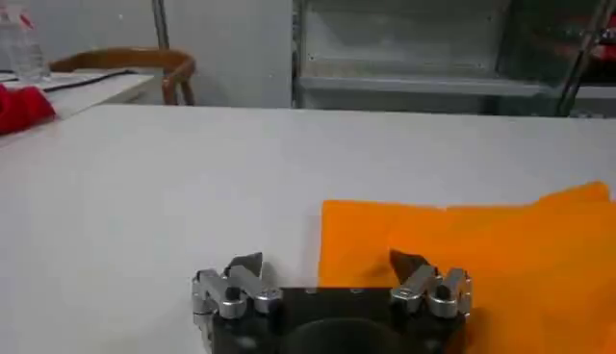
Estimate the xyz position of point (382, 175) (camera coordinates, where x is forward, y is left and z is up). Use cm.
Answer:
(37.0, -8.5, 0.6)

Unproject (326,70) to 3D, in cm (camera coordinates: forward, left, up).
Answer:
(128.7, -7.2, 44.8)

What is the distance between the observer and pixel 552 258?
0.25m

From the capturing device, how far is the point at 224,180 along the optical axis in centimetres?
34.5

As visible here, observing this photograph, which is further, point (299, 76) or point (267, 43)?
point (267, 43)

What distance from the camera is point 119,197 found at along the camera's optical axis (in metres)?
0.31

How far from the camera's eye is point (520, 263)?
0.788 ft

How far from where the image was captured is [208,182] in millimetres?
339

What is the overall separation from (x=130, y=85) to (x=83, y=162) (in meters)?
0.42

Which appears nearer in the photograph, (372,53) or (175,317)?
(175,317)

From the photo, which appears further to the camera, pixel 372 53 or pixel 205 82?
pixel 205 82

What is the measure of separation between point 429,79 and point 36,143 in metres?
1.20

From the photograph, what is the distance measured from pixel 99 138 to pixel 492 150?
55.2cm

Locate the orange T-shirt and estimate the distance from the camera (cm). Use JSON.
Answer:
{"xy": [481, 261], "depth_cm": 24.1}

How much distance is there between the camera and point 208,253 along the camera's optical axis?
243 millimetres

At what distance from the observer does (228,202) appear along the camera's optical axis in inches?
12.07

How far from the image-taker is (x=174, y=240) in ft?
0.84

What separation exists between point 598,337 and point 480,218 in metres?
0.12
